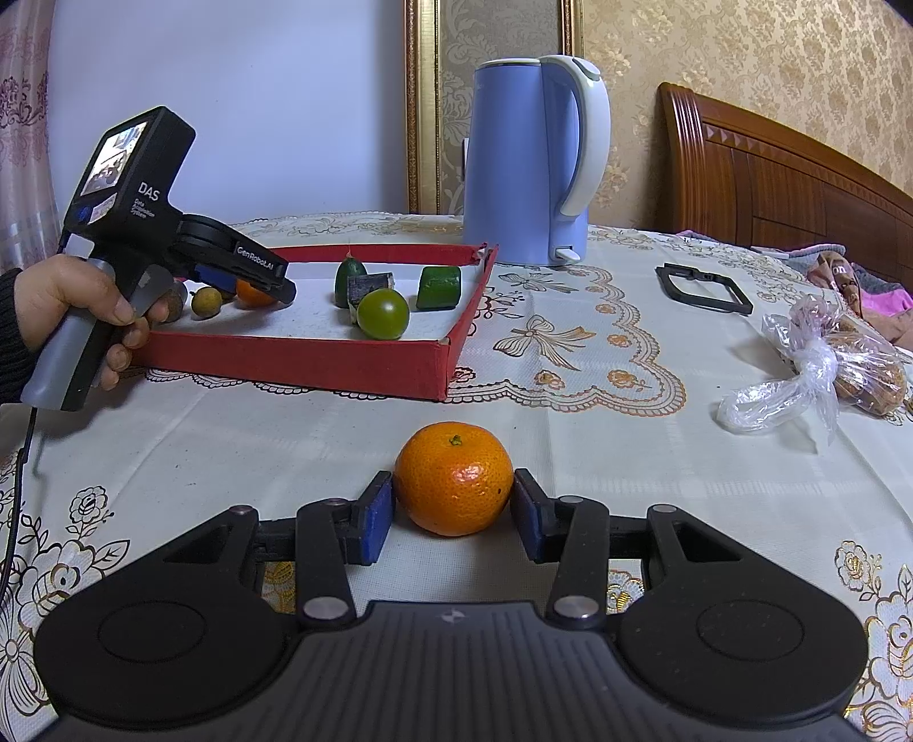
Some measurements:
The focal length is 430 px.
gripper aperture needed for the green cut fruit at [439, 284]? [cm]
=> 3.1
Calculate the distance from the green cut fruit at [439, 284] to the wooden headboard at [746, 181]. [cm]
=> 106.0
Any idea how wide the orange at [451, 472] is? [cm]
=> 3.7
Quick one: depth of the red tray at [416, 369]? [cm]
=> 21.8
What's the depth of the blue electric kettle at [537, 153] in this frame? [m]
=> 0.384
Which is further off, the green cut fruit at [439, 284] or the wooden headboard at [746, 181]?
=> wooden headboard
